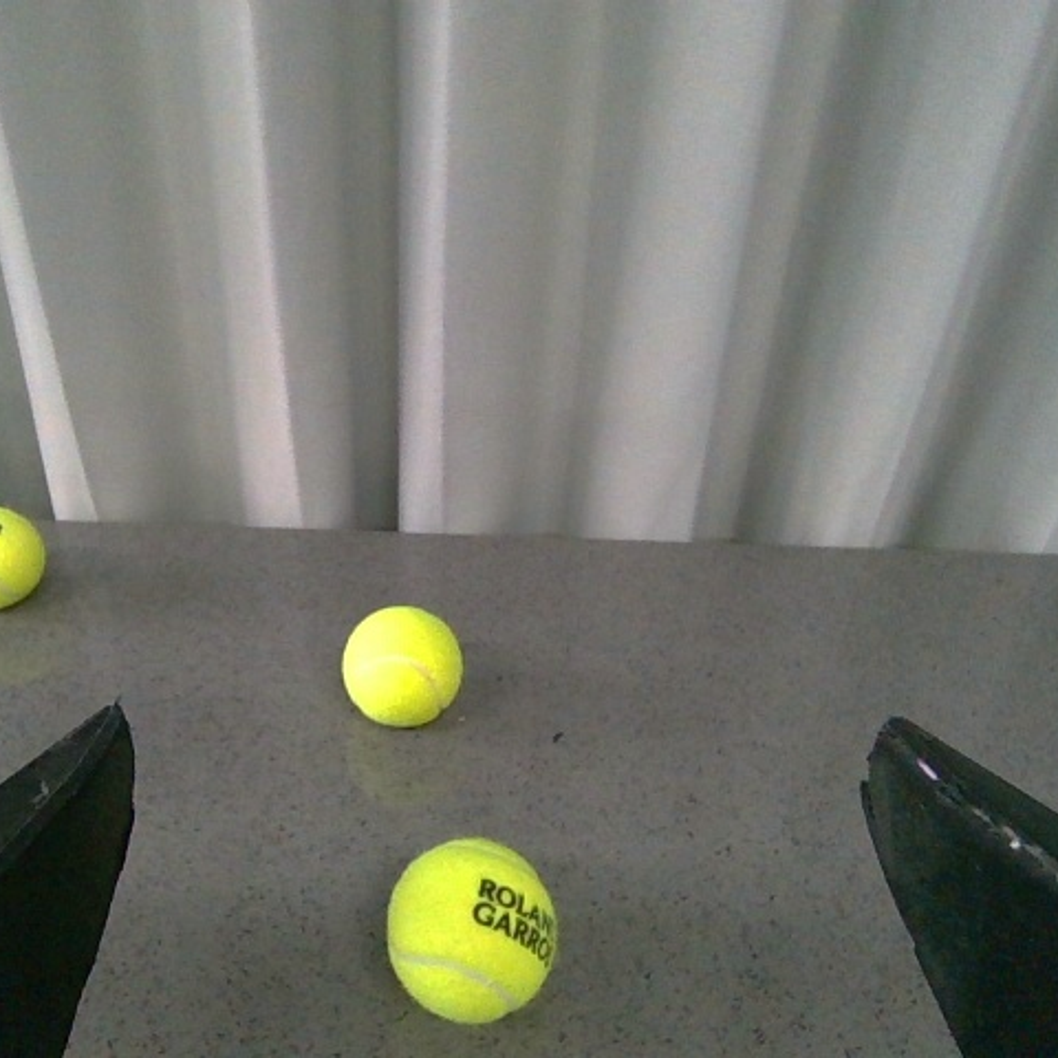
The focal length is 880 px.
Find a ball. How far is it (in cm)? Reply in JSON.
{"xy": [472, 926], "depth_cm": 33.0}
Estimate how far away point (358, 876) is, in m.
0.417
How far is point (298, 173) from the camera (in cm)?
56.5
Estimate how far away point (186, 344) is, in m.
0.670
